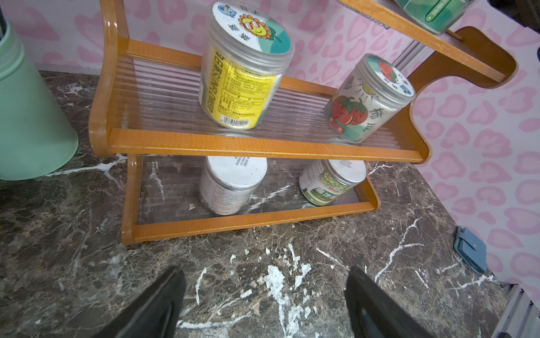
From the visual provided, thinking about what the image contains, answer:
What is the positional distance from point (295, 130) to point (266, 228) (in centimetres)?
17.7

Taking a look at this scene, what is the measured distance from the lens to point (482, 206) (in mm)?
589

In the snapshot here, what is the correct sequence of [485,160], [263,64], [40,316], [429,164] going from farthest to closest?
[429,164], [485,160], [40,316], [263,64]

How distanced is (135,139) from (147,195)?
15.9cm

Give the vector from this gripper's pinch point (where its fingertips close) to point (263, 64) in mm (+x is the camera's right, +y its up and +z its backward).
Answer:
(-1, 133, -65)

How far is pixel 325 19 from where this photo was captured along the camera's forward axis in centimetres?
46.4

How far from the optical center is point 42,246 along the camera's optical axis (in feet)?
0.74

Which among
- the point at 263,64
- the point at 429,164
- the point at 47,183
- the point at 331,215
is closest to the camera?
the point at 263,64

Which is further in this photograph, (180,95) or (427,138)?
(427,138)

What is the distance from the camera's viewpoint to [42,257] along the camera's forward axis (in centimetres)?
22.1

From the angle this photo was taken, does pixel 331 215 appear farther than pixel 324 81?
No

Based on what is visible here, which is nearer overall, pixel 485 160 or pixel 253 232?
pixel 253 232

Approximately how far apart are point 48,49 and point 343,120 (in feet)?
1.71

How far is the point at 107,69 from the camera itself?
16.7cm

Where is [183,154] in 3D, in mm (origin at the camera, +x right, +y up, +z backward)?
(-77, 13, -181)

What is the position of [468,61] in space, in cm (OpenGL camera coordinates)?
(23.8, 11.6, -21.9)

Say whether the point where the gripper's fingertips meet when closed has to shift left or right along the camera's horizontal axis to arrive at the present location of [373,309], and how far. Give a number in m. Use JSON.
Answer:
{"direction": "right", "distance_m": 0.043}

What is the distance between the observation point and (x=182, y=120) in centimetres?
19.4

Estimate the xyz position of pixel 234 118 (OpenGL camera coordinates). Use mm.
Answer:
(-31, 50, -203)

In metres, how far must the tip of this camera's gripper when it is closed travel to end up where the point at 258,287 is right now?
0.23

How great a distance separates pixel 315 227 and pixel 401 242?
0.785ft

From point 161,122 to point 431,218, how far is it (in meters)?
0.70

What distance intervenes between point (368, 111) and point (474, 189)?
0.65 m

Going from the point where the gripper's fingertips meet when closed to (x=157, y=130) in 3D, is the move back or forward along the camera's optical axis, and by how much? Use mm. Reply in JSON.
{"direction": "forward", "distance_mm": 83}

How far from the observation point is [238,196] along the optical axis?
254 millimetres

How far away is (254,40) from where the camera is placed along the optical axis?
158 millimetres

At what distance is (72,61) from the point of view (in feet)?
1.18
